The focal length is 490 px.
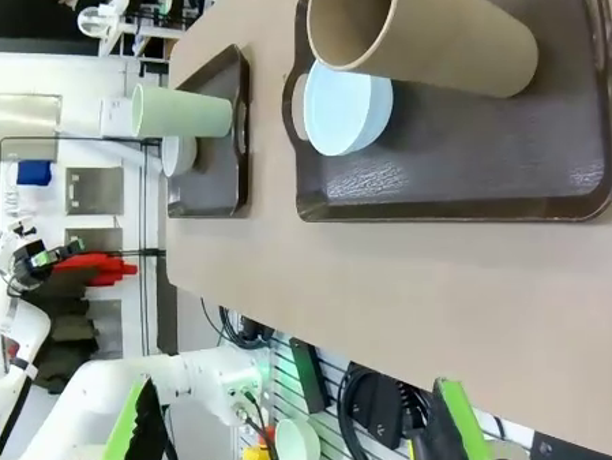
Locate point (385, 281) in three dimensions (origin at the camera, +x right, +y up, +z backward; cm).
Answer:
(8.1, -5.2, -49.8)

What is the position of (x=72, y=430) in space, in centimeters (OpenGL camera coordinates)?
(-45.5, -39.0, -83.8)

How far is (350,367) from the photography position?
75.1cm

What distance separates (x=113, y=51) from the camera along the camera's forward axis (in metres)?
3.586

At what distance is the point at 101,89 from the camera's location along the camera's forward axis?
3979 millimetres

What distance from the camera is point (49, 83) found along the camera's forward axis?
3753 millimetres

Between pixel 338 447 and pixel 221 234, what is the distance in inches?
16.93

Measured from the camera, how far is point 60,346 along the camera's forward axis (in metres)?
3.637

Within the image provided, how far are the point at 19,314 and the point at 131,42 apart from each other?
2968mm

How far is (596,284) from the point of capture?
30.3 cm

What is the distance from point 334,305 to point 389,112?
236 mm

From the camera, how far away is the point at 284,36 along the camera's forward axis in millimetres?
666

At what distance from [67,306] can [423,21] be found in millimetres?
4209

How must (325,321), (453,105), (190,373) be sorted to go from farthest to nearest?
(190,373), (325,321), (453,105)

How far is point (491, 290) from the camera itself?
38.4cm

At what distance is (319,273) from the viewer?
602 millimetres

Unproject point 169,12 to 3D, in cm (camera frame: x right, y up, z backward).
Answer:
(-87.0, 141.3, -291.8)

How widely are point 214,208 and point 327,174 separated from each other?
1.137 feet

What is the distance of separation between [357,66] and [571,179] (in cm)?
17.6

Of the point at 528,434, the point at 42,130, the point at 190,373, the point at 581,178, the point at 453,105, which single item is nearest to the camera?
the point at 581,178

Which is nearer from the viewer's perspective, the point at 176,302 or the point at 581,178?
the point at 581,178

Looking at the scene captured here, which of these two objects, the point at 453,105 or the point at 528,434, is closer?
the point at 453,105

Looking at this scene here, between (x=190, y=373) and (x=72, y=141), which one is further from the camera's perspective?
(x=72, y=141)
